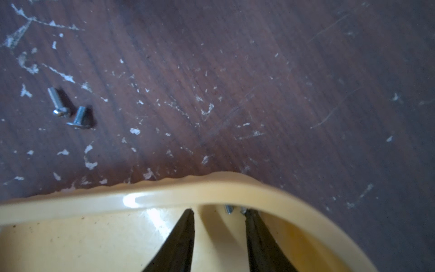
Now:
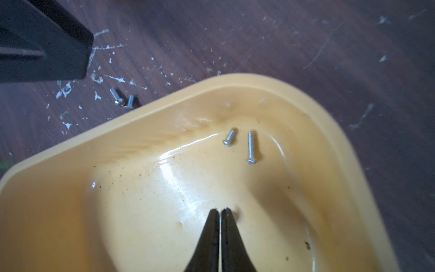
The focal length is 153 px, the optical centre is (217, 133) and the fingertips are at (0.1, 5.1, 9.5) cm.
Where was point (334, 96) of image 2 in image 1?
[337, 168]
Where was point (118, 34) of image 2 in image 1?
[72, 10]
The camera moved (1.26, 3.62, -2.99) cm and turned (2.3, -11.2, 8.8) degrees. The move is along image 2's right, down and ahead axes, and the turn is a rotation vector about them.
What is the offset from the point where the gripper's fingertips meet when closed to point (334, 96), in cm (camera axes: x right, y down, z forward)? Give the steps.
Match in image 1: (337, 168)
Lens distortion: small
Corrected for the turn = (337, 168) rotated by (-2.3, 11.2, -8.8) degrees = (402, 157)
Parallax in x = 402 - 334 = 68 px
Pixels from centre = 402 - 217 = 185 px
Depth = (focal length · move right - pixels from centre · move ahead) / parallax = (153 · 1.26 - 185 · (-2.99)) / 68 = (192.78 - (-553.15)) / 68 = 745.93 / 68 = 11.0 cm
Right of the camera ≈ 8.5 cm
Down from the camera ≈ -2.5 cm
From the fingertips = (right, down, depth) - fingertips = (8.5, -2.5, 11.0) - (0.1, 5.1, 9.5) = (8.4, -7.6, 1.5) cm
Between the fingers? no
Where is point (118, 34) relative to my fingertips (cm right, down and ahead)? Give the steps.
Match in image 1: (72, 10)
Lens distortion: small
Corrected for the turn = (72, 10) rotated by (-2.3, 11.2, -8.8) degrees = (110, 54)
Parallax in y = 54 - 34 = 20 px
Pixels from centre = 54 - 133 = -79 px
Depth = (focal length · move down - pixels from centre · move ahead) / parallax = (153 · 3.62 - (-79) · (-2.99)) / 20 = (553.86 - 236.21) / 20 = 317.65 / 20 = 15.9 cm
Right of the camera ≈ -10.3 cm
Down from the camera ≈ -9.7 cm
From the fingertips = (right, down, depth) - fingertips = (-10.3, -9.7, 15.9) - (0.1, 5.1, 9.5) = (-10.4, -14.8, 6.4) cm
Between the fingers? no
